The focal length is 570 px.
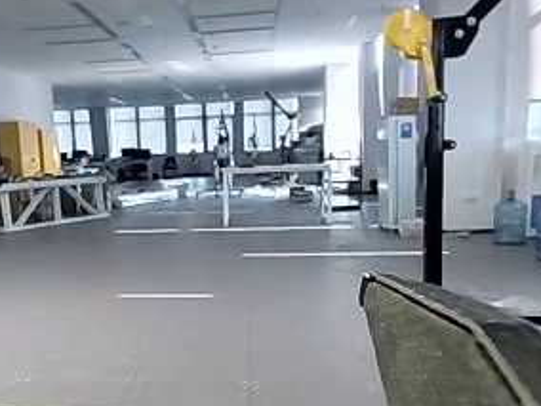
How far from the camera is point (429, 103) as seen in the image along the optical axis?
135.7 cm

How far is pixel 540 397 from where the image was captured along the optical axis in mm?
66

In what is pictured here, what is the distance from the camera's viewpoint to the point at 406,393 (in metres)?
0.088

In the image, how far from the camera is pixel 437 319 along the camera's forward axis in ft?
0.265
